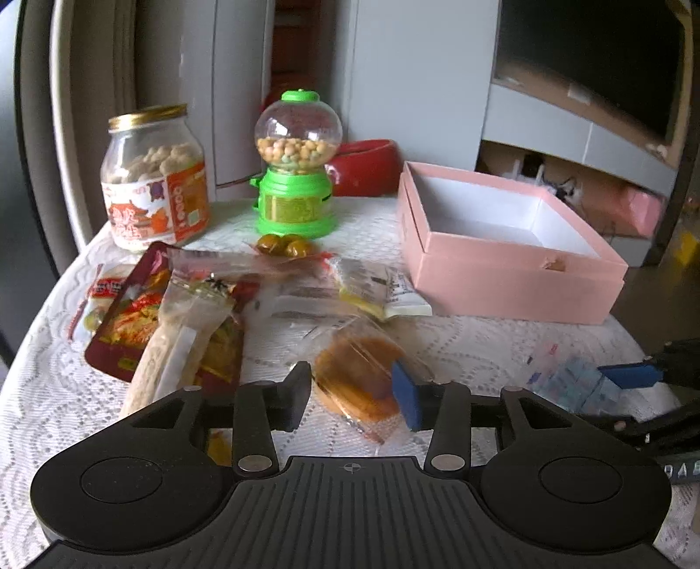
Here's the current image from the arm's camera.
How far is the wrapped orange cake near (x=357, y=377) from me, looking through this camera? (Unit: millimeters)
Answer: 146 millimeters
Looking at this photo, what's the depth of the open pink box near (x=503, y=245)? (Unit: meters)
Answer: 0.222 meters
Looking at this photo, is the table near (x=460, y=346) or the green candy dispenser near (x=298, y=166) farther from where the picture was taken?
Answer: the green candy dispenser
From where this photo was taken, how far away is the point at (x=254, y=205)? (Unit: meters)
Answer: 0.360 meters
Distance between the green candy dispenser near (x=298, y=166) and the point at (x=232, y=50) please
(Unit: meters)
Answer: 0.479 meters
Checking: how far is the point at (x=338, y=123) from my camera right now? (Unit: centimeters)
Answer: 29.7 centimeters
